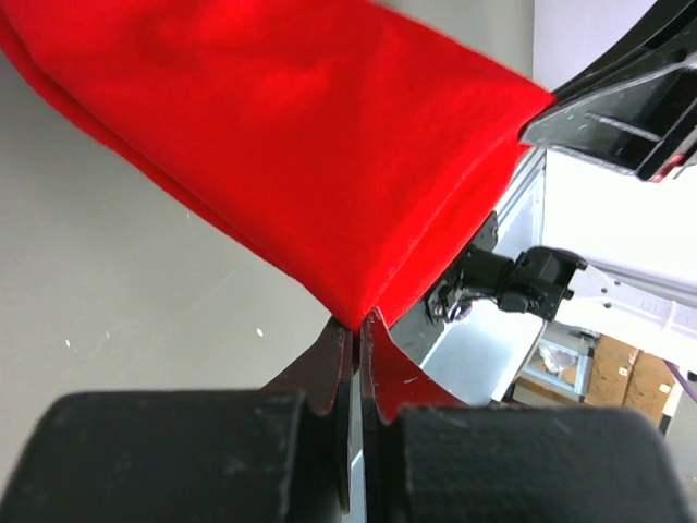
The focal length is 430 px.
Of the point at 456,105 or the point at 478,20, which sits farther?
the point at 478,20

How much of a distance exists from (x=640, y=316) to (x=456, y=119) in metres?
0.433

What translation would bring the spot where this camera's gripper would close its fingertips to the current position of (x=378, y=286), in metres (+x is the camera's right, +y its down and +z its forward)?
(0.006, -0.012, -0.022)

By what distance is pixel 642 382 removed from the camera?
86.44 inches

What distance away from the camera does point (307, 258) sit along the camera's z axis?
0.130 metres

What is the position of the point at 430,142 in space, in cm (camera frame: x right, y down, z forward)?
(2.9, -4.5, 16.1)

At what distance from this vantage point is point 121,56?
6.63 inches

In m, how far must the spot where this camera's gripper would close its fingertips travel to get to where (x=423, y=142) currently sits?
0.069

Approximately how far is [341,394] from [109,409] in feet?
0.156

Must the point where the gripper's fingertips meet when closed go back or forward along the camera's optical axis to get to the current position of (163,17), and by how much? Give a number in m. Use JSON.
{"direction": "forward", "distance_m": 0.029}

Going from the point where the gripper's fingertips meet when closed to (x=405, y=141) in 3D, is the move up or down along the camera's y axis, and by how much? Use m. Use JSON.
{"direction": "up", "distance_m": 0.064}

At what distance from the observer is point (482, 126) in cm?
17.4

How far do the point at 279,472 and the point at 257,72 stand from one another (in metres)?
0.163

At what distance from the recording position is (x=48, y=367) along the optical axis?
0.237 metres

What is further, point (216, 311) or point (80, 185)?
point (216, 311)

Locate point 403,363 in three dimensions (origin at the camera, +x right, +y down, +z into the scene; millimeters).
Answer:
(11, 22, 94)

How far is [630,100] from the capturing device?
0.235m

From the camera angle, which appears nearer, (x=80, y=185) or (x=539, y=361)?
(x=80, y=185)

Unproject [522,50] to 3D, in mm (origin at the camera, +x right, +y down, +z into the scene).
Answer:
(234, -294, 587)

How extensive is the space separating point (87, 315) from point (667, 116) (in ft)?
1.151

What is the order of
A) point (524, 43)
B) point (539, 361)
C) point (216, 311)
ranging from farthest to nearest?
point (539, 361) → point (524, 43) → point (216, 311)

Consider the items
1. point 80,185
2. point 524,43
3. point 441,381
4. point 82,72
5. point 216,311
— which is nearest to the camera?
point 82,72

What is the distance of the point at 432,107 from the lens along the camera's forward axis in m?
0.170

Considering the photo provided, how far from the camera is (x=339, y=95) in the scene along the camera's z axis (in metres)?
0.164

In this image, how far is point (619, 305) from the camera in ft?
1.601

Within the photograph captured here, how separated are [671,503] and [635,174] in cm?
27.9

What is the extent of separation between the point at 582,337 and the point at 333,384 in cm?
257.7
